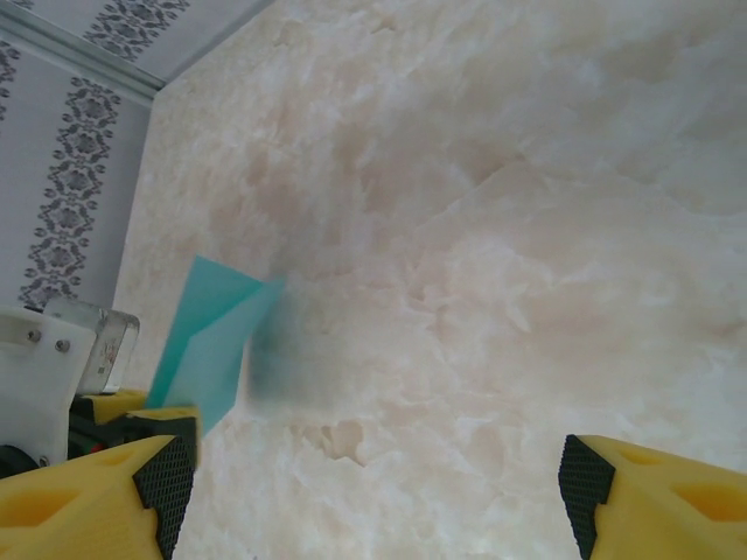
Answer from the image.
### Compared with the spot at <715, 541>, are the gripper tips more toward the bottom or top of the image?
Top.

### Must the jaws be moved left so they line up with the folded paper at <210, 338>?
Yes.

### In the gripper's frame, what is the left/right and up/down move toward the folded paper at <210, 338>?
Left 10.7 cm, down 9.1 cm.

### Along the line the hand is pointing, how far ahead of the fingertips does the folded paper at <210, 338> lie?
18.8 cm.

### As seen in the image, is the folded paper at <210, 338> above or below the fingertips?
Above.

